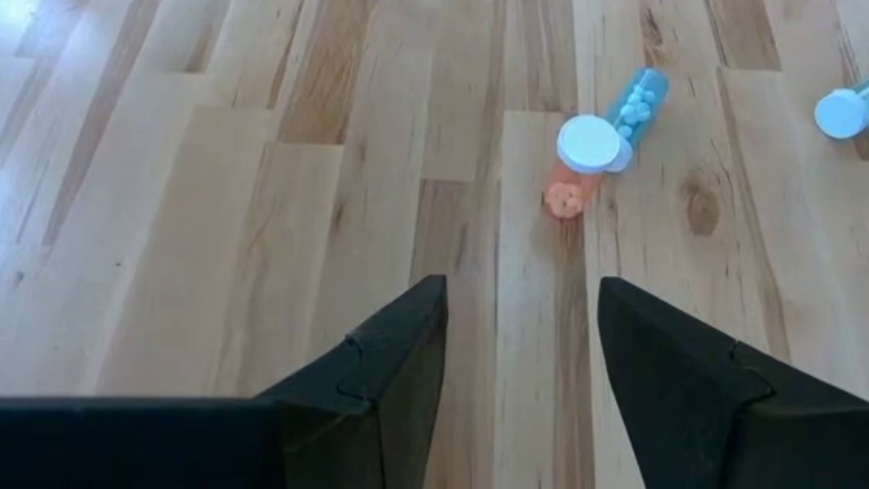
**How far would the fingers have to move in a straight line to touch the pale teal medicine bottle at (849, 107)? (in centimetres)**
That's about 26.8 cm.

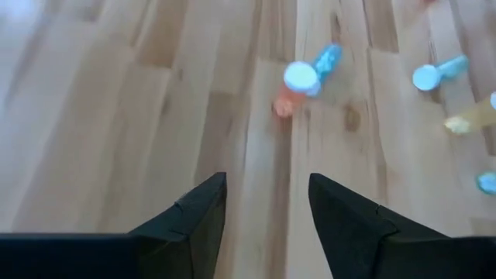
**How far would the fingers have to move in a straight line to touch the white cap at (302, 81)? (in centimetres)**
That's about 12.2 cm.

